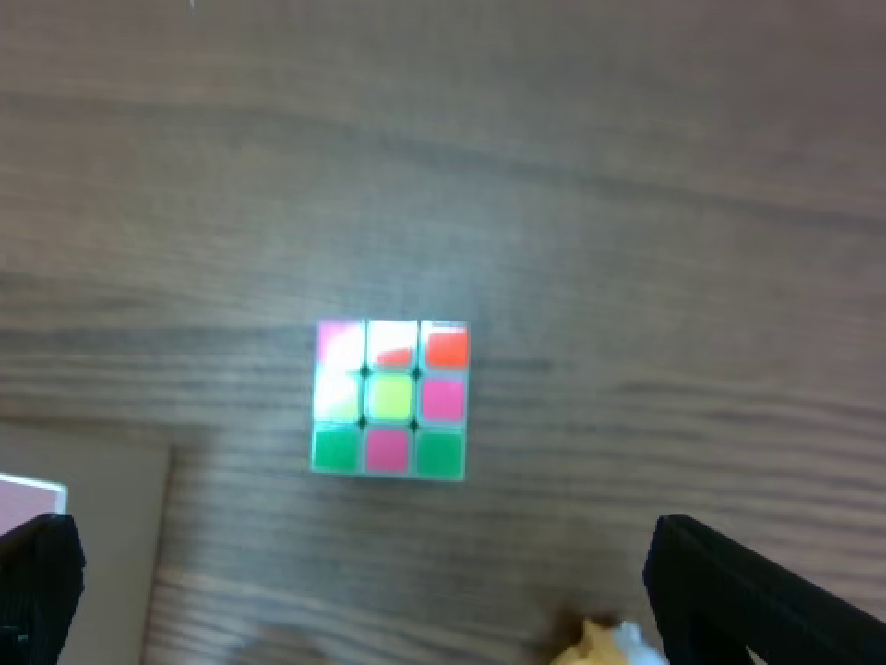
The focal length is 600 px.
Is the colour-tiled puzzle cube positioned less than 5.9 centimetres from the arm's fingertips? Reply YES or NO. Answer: NO
